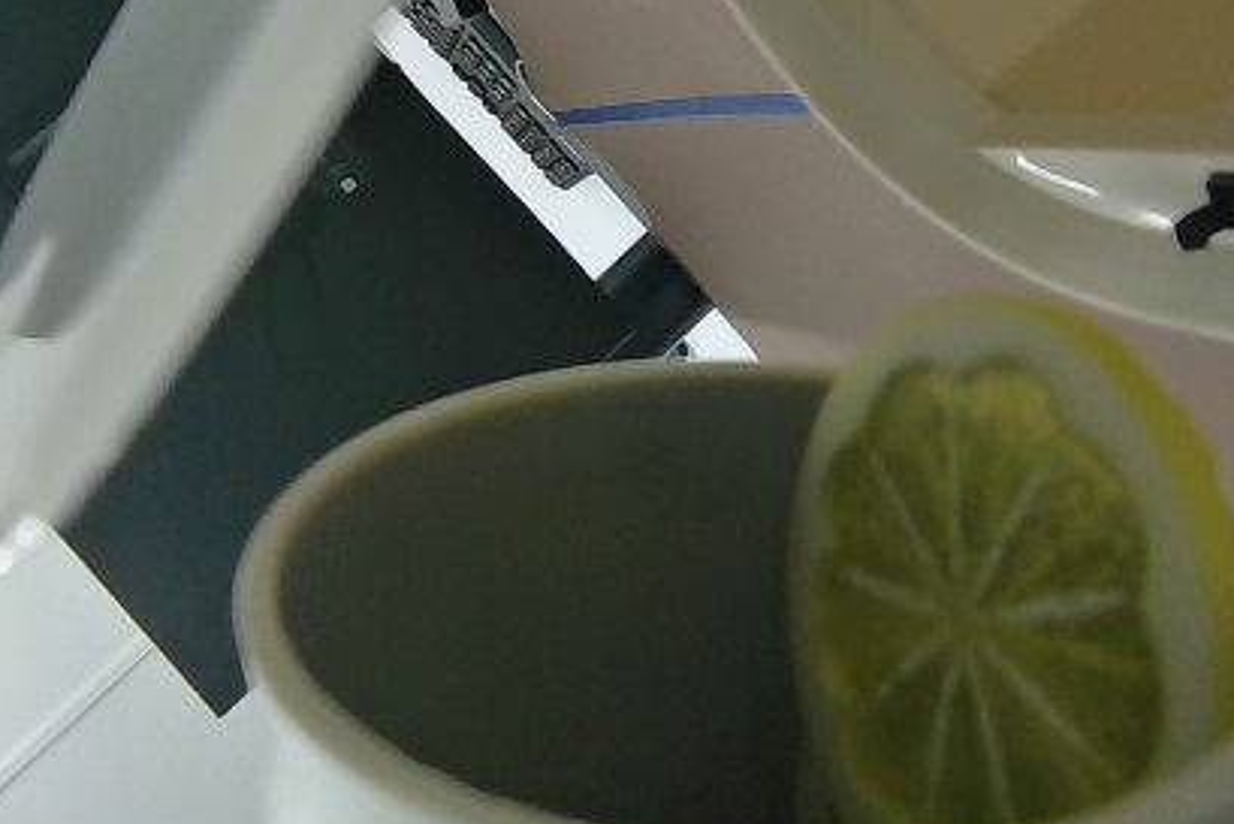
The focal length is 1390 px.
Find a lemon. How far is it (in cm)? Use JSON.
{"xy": [1027, 605], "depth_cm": 12.9}
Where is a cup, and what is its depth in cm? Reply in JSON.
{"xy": [517, 638], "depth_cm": 14.9}
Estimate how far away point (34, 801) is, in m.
2.432
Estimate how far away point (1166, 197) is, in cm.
16.3
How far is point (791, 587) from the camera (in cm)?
15.1
